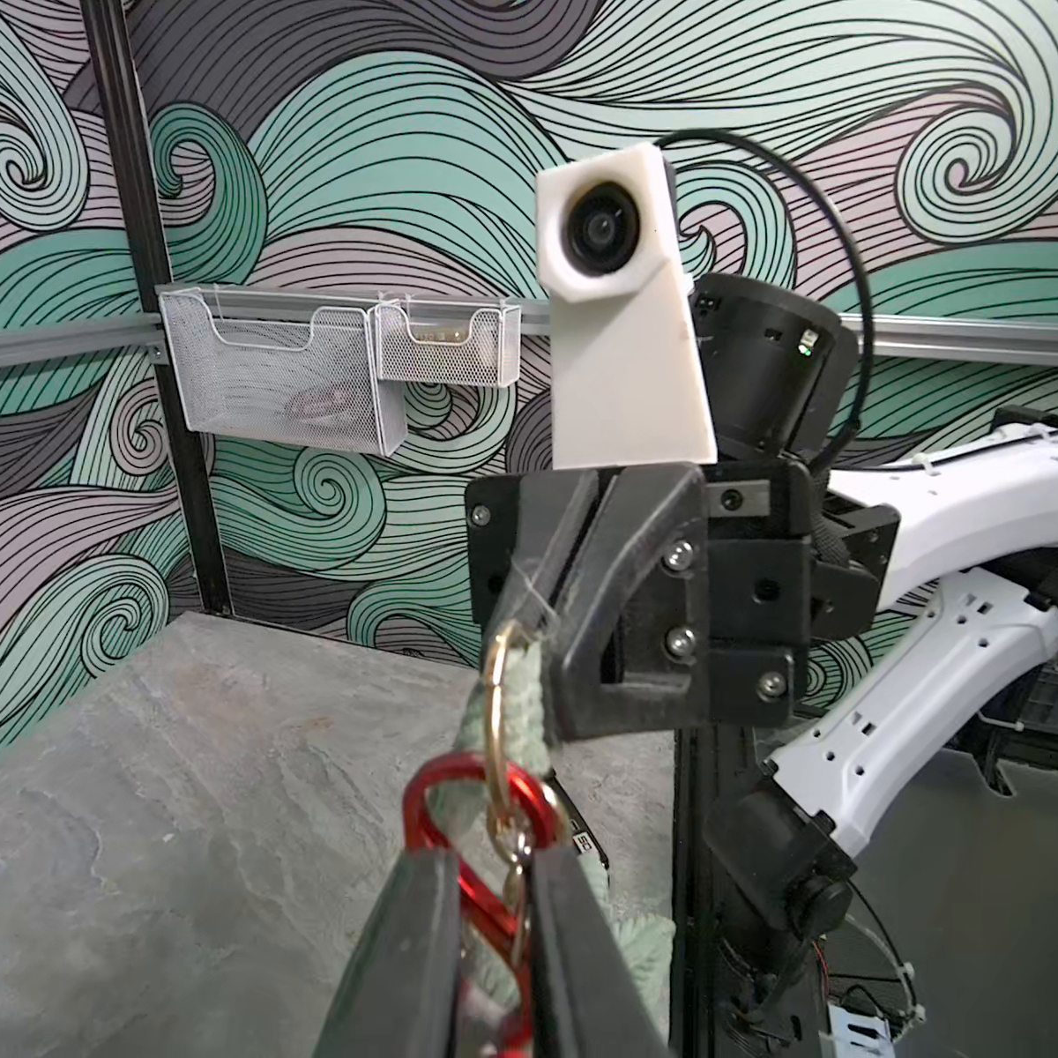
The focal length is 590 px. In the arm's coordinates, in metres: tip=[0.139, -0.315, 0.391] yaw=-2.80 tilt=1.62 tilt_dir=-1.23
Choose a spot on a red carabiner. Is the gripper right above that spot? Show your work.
Red carabiner: pixel (481, 904)
Going straight down, the gripper lands at: (493, 875)
Error right in the image ~ -0.002 m
Error up in the image ~ -0.009 m
Image right, in the arm's axes = (cos(yaw), sin(yaw)) = (cos(-2.80), sin(-2.80)) = (-0.942, -0.335)
Image up, in the arm's axes = (-sin(yaw), cos(yaw)) = (0.335, -0.942)
Move = error right * image right + error up * image up = -0.002 * (-0.942, -0.335) + (-0.009) * (0.335, -0.942) = (-0.001, 0.009) m
Goal = tip + move = (0.139, -0.315) + (-0.001, 0.009) = (0.138, -0.306) m
Distance to move = sqrt((-0.001)**2 + 0.009**2) = 0.009 m
Lined up (within 0.02 m)? 0.009 < 0.02, so yes
